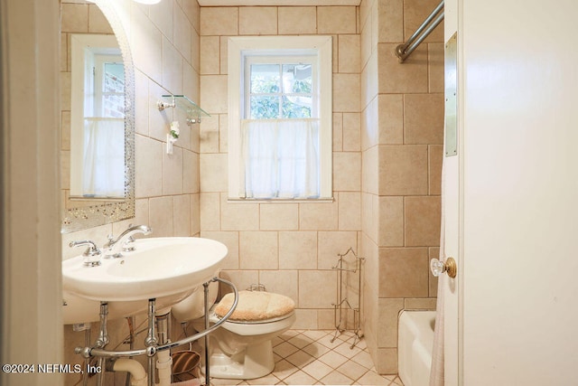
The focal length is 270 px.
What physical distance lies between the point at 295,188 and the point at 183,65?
1.16 metres

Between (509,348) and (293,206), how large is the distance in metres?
1.66

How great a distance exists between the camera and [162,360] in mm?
1001

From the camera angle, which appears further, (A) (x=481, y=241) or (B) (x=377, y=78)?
(B) (x=377, y=78)

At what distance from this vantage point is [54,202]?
325 millimetres

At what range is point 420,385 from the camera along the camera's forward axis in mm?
1309

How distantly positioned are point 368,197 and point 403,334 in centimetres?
86

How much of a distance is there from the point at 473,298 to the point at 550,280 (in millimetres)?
226

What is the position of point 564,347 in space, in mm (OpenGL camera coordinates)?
(424, -237, -414)

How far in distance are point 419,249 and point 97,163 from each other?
5.56ft

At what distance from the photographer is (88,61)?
3.21 feet

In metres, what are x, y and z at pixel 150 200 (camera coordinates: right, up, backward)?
(-0.71, -0.04, -1.38)

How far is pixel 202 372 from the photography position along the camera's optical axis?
5.29 ft

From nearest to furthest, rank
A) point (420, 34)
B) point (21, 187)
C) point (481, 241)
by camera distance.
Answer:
point (21, 187), point (481, 241), point (420, 34)

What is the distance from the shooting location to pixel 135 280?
70 centimetres

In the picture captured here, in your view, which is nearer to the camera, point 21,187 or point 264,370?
point 21,187

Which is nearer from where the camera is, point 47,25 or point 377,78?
point 47,25

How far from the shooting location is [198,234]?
209 cm

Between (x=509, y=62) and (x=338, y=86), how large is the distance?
1.69 meters

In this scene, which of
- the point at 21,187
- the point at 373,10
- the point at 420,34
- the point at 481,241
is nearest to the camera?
the point at 21,187

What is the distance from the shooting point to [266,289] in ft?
6.95

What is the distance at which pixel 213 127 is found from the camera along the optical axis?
2127 millimetres

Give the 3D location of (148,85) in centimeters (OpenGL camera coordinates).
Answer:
(-71, 54, -136)
